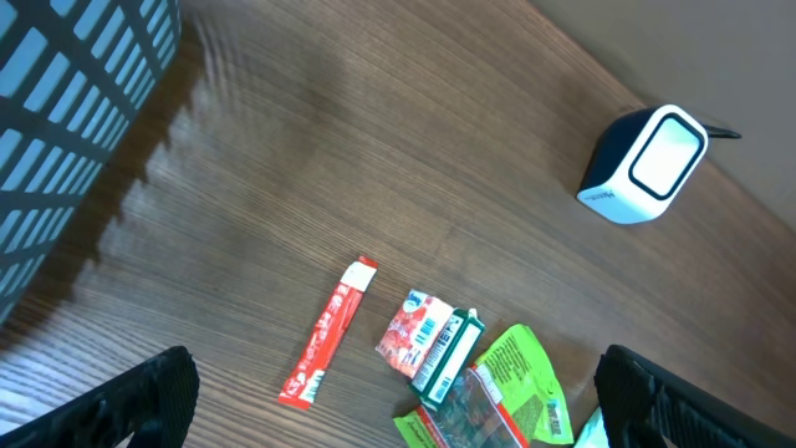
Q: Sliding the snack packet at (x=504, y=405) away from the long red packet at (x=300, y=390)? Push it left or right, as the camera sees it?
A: Right
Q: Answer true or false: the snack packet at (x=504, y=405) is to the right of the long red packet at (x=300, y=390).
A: True
